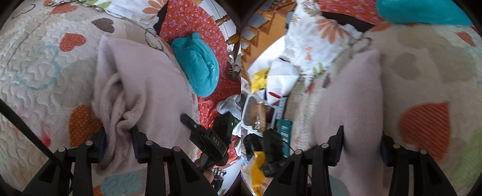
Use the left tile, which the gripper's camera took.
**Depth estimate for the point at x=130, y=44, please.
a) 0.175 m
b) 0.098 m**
a)

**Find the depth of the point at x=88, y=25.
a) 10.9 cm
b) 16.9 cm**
b)

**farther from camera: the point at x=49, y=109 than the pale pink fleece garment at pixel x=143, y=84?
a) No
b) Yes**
a)

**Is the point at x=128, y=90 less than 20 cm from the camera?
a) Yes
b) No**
a)

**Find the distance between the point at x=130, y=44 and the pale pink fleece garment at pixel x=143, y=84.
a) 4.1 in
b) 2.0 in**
a)

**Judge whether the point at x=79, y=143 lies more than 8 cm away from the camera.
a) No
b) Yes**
b)

